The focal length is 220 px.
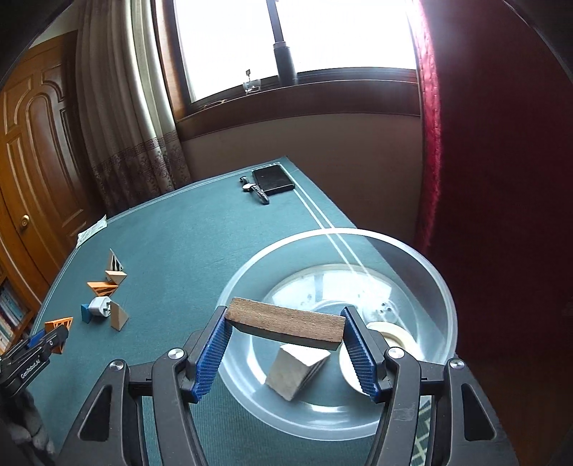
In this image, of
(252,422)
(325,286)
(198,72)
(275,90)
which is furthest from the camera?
(198,72)

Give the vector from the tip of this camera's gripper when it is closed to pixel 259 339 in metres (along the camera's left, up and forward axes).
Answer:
(0.029, -0.050, 0.075)

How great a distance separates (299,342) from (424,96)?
61.2cm

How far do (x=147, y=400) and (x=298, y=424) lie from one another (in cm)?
16.6

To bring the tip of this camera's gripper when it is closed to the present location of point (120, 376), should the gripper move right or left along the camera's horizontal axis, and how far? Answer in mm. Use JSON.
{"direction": "left", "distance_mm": 62}

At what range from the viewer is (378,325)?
0.170 meters

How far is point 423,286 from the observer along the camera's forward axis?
198 mm

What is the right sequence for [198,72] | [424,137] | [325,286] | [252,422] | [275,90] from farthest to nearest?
[198,72] → [275,90] → [424,137] → [325,286] → [252,422]

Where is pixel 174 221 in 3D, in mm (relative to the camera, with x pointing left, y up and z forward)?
(251, 66, 440)

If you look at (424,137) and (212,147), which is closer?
(424,137)

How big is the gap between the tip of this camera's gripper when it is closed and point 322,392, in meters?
0.088

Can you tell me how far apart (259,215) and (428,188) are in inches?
16.82

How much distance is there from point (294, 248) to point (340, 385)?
165 millimetres

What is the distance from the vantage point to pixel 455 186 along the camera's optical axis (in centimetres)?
35.1

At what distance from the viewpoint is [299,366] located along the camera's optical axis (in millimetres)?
151

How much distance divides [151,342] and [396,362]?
26.1 centimetres

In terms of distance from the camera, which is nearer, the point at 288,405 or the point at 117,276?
the point at 288,405

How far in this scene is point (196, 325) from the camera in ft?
0.747

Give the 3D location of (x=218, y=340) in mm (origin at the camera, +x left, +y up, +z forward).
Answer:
(32, -42, 94)

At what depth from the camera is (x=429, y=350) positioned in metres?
0.153

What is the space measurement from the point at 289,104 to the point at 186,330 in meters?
0.719

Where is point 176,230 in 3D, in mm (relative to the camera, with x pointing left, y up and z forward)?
(225, 42, 406)

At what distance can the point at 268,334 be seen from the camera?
10.3 centimetres

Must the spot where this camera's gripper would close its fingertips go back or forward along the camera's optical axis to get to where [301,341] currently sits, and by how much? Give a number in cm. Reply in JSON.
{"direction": "back", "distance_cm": 3.1}

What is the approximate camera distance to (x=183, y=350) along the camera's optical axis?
74 mm

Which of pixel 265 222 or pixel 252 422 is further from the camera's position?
pixel 265 222

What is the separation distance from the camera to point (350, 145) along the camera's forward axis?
643mm
